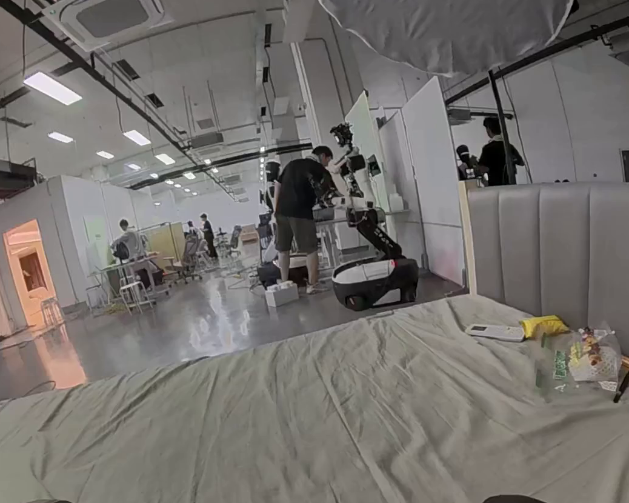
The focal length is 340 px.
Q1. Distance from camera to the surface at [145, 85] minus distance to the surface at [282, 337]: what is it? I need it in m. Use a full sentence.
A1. The distance from the camera to the surface at [145, 85] minus the distance to the surface at [282, 337] comes out to 3.84 m.

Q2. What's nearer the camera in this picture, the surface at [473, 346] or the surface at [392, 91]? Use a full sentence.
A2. Between the surface at [473, 346] and the surface at [392, 91], the lens is nearest to the surface at [473, 346].

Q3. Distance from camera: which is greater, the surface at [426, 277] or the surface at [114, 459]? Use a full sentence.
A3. Checking the surface at [426, 277] against the surface at [114, 459], the farther from the camera turns out to be the surface at [426, 277].

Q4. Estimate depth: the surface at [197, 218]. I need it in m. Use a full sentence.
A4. In this image, the depth of the surface at [197, 218] is roughly 7.01 m.

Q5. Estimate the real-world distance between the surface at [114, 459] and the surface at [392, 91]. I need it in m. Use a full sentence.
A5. The 3D distance between the surface at [114, 459] and the surface at [392, 91] comes to 7.53 m.

